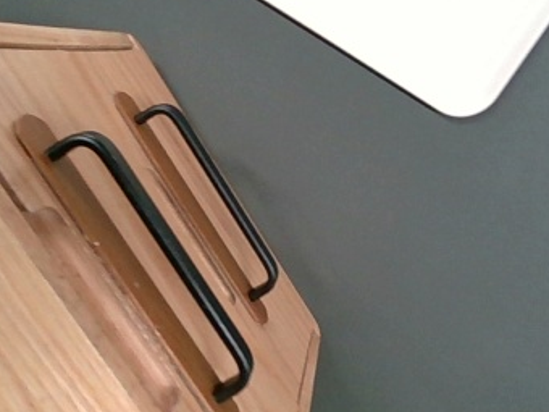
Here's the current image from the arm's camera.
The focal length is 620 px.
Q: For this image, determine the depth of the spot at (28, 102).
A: about 343 mm
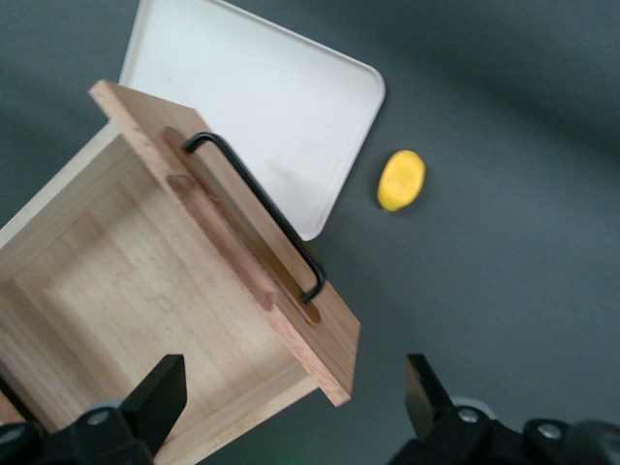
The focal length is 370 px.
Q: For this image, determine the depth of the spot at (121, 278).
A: about 405 mm
